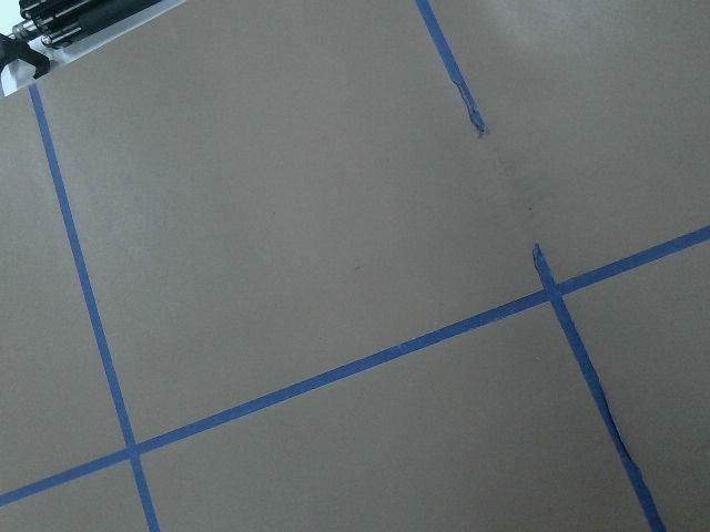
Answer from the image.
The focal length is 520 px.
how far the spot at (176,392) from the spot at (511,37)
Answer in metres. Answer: 0.438 meters
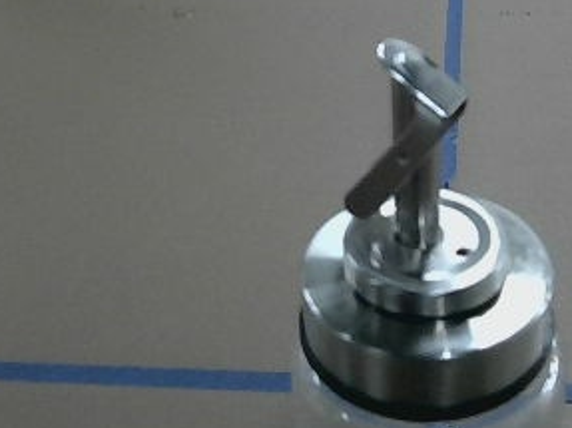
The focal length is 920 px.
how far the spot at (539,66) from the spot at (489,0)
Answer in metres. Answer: 0.091 meters
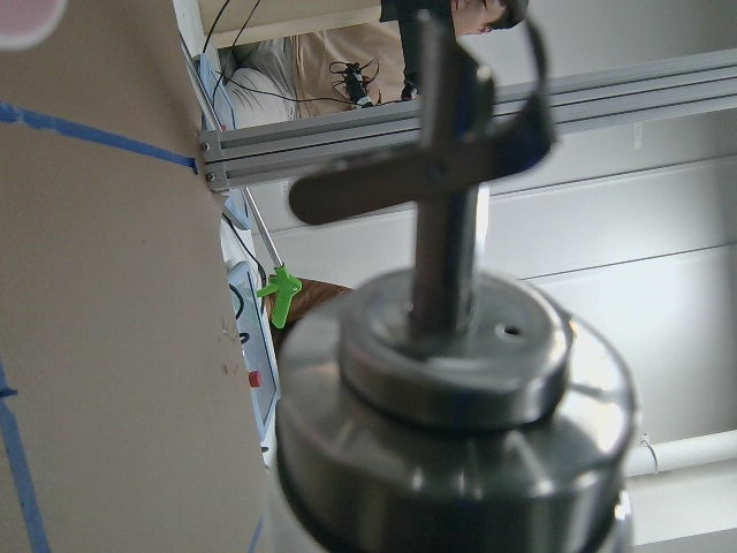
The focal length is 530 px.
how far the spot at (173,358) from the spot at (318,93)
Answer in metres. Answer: 1.322 meters
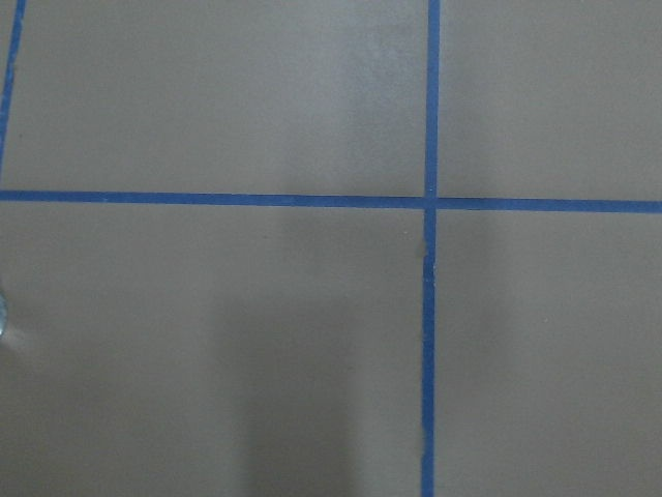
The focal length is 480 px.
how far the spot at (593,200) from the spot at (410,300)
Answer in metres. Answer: 0.170 meters
